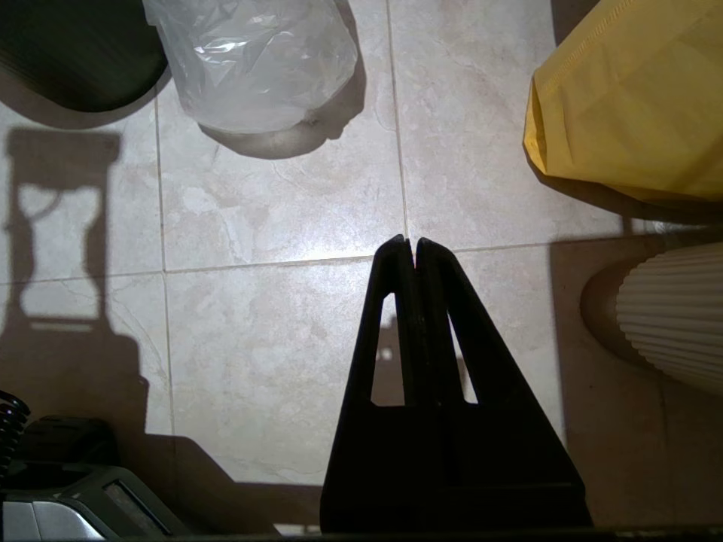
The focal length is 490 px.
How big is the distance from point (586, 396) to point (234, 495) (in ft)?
1.489

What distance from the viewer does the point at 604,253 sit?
0.603 metres

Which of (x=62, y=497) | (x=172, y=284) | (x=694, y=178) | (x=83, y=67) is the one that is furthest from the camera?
(x=172, y=284)

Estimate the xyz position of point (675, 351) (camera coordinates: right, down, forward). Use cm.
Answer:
(28.3, 7.2, 42.5)

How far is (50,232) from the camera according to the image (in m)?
0.619

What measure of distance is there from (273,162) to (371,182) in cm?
12.6

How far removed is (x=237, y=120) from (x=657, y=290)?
431 millimetres

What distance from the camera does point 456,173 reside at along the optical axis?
61.2 cm

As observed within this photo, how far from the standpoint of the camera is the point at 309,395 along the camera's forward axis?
604 mm

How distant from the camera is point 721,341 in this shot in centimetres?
36.6

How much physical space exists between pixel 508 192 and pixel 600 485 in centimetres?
38.7

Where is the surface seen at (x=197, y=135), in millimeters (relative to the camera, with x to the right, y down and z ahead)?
(-208, -171, 624)

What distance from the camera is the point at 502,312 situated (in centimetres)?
60.4

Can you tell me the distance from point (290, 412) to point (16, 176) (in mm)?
455

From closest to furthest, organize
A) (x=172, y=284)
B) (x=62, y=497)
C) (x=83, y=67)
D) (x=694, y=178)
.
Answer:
(x=62, y=497)
(x=694, y=178)
(x=83, y=67)
(x=172, y=284)

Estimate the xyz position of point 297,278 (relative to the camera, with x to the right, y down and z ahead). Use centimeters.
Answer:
(-8.0, 1.0, 61.2)

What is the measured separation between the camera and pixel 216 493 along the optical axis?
600 millimetres

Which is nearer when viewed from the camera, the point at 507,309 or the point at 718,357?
the point at 718,357

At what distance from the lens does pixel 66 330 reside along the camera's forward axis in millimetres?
613

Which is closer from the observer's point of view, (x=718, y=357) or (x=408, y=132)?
(x=718, y=357)

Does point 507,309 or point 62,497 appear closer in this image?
point 62,497

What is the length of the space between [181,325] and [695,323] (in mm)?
547

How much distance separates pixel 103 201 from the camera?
0.621m
